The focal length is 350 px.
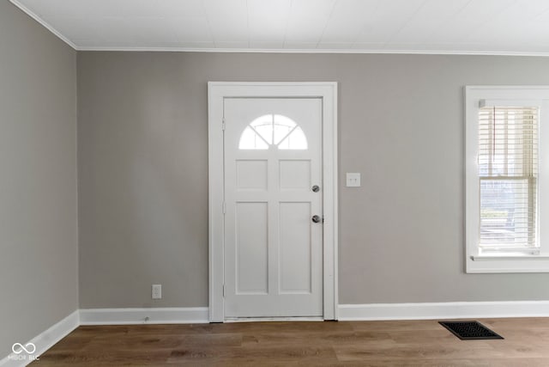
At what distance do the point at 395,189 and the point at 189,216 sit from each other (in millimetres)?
1833

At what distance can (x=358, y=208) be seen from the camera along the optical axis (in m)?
3.13

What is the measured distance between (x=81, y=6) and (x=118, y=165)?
4.06 feet

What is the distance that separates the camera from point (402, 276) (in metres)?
3.14

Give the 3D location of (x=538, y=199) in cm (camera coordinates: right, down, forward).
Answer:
(236, 15, 316)

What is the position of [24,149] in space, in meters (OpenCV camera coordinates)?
(-1.67, -0.23, 2.35)

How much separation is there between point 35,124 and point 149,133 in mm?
831

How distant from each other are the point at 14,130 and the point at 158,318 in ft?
5.96

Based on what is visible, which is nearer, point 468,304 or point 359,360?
point 359,360

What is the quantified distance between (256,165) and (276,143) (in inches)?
10.3

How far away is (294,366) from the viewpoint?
2334mm

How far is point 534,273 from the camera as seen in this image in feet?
10.4

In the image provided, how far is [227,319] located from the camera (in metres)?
3.08

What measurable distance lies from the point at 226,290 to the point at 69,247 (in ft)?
4.39

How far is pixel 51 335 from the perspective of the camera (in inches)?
103

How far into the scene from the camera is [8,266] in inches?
86.5

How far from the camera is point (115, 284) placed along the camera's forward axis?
3.03 m

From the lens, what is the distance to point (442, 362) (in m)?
2.38

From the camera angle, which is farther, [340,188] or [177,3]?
[340,188]

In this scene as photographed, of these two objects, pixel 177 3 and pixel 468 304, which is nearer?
pixel 177 3

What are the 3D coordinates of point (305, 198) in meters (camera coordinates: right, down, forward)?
(0.28, 0.13, 3.12)
